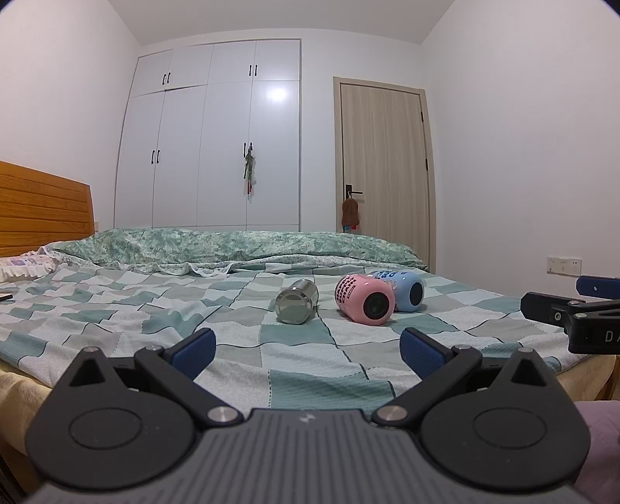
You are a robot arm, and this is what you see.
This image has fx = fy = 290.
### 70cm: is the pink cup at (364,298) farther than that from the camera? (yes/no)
No.

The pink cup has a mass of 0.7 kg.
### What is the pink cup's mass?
0.7 kg

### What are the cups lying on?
They are lying on a bed with a patterned cover.

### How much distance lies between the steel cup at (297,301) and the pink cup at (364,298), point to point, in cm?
Approximately 11cm.

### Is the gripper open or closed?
The gripper is open.

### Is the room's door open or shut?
The door is shut.

